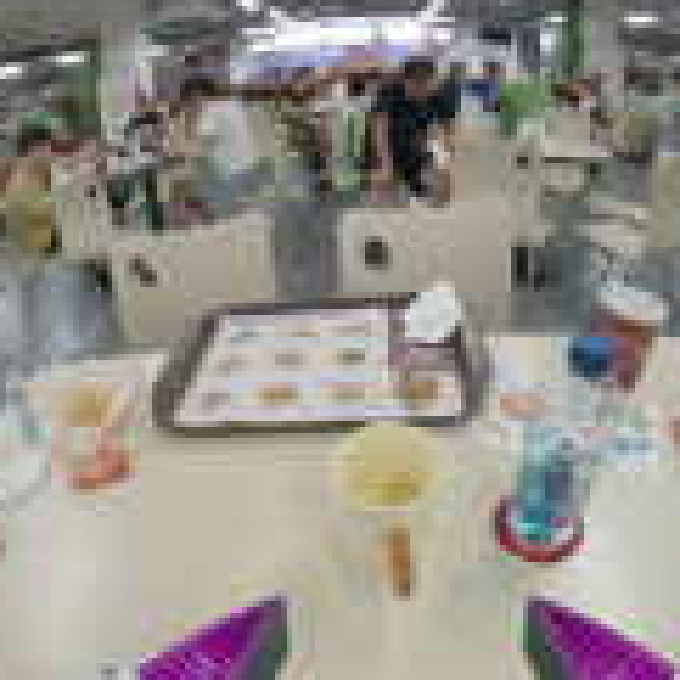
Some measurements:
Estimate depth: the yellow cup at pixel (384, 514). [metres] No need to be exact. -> 0.33 m
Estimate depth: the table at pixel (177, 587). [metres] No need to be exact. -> 0.39 m
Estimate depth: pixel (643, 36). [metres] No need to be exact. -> 5.17 m
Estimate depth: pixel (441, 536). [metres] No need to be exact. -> 0.42 m
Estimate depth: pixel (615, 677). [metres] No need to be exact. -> 0.08 m
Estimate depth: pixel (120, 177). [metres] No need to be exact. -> 2.44 m
